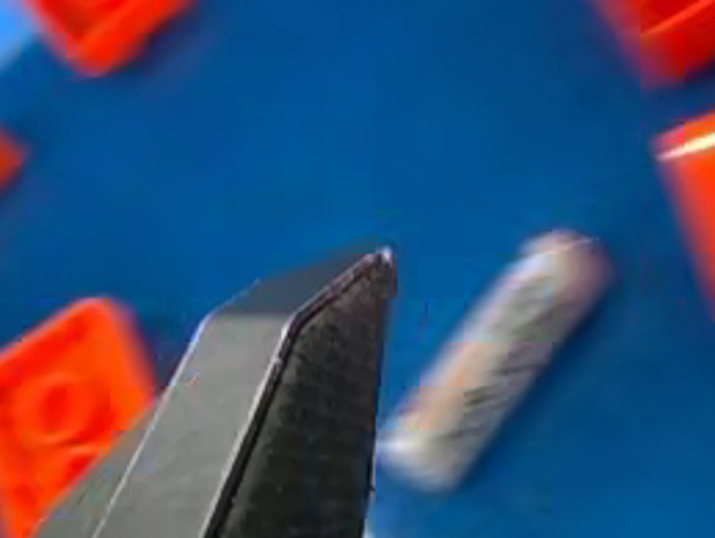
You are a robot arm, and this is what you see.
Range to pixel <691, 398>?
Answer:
0.157 metres.
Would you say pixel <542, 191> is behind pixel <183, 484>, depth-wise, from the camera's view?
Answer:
Yes.
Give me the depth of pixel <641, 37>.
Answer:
0.172 metres.
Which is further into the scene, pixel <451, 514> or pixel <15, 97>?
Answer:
Pixel <15, 97>.
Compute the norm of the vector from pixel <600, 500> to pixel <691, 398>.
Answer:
0.020 metres.
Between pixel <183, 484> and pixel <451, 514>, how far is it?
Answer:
0.105 metres.
